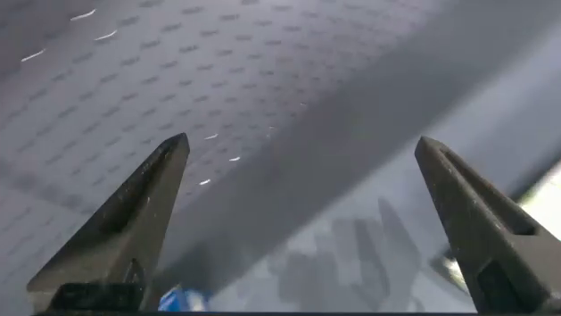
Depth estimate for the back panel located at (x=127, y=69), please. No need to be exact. About 27 cm
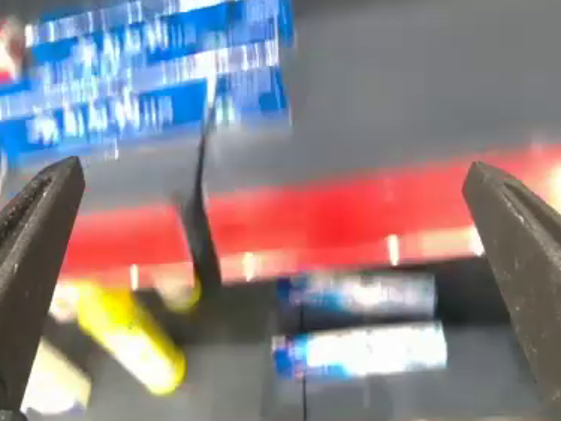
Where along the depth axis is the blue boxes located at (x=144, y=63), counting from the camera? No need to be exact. About 27 cm
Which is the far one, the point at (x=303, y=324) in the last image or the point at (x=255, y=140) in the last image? The point at (x=303, y=324) in the last image
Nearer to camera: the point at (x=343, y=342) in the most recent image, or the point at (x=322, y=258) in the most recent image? The point at (x=322, y=258) in the most recent image
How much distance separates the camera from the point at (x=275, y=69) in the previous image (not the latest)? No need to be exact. About 35 cm
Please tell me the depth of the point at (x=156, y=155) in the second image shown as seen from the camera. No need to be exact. About 28 cm
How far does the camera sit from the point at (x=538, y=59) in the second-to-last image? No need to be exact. About 28 cm
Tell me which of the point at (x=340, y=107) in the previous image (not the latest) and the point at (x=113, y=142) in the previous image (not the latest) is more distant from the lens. The point at (x=340, y=107) in the previous image (not the latest)
